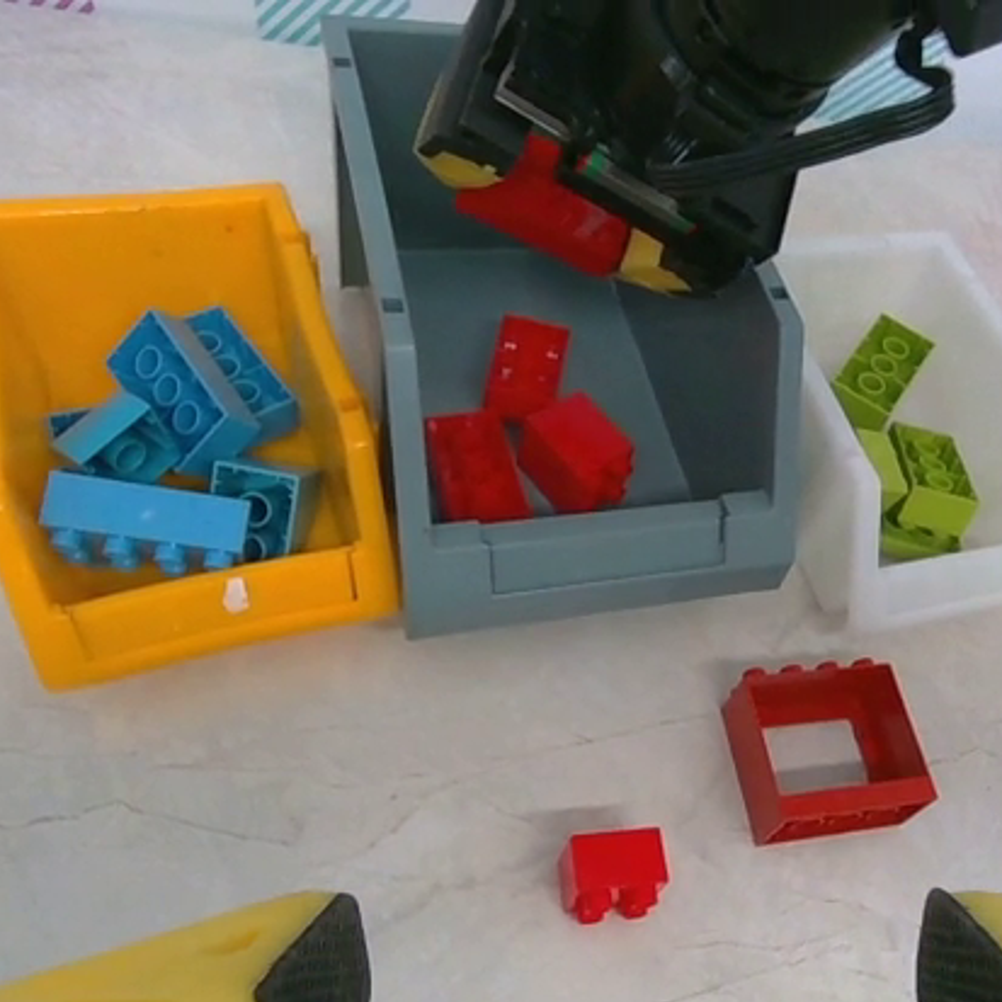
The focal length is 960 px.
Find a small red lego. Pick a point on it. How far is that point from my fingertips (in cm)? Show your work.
Where the fingertips would meet: at (644, 945), depth ~ 9.3 cm
Small red lego: at (615, 867), depth ~ 31.6 cm
Forward = object depth - fingertip depth = 31.6 - 9.3 = 22.3 cm
Right of the fingertips ~ -0.8 cm
Down from the fingertips ~ 5.8 cm
Distance = sqrt(forward**2 + right**2 + down**2) = sqrt(22.3**2 + (-0.8)**2 + 5.8**2) = 23.1 cm
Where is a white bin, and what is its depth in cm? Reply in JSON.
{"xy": [981, 389], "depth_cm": 44.9}
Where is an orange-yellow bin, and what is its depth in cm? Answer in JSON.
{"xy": [54, 272], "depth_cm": 36.5}
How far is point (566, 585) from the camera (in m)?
0.35
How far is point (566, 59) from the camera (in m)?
0.27
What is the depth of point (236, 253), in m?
0.39
